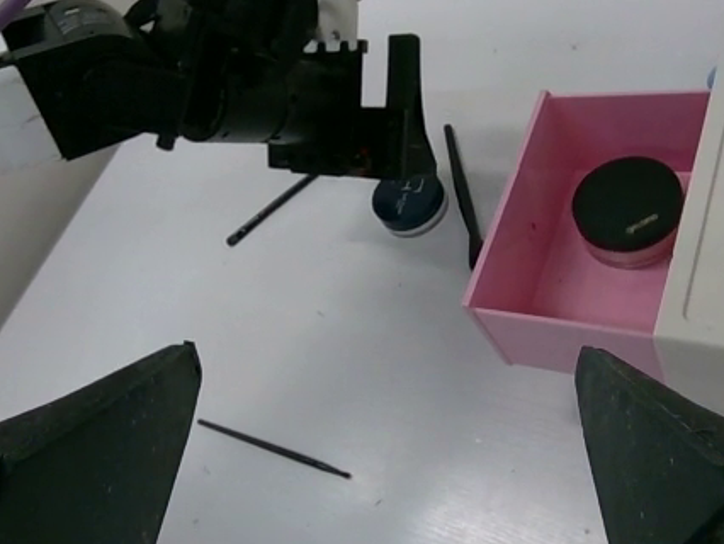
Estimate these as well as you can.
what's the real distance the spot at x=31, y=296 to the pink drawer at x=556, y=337 I'd say 684 mm.
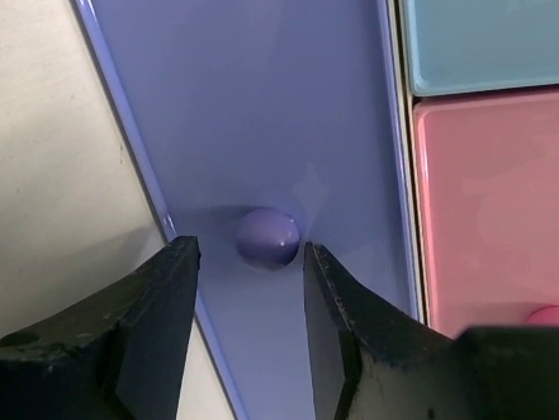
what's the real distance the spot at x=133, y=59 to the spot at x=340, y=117 I'd say 52 mm.
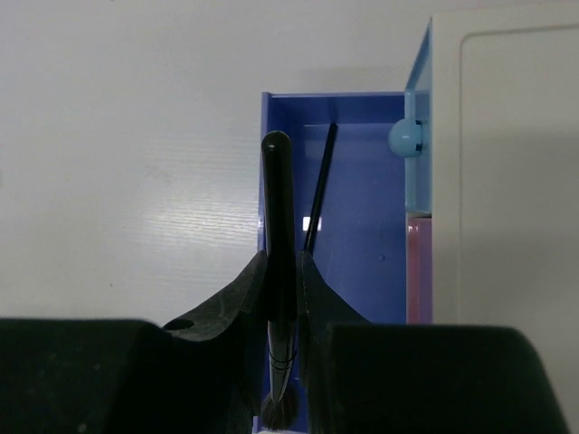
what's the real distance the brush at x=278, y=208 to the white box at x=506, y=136 I'd say 93 mm.
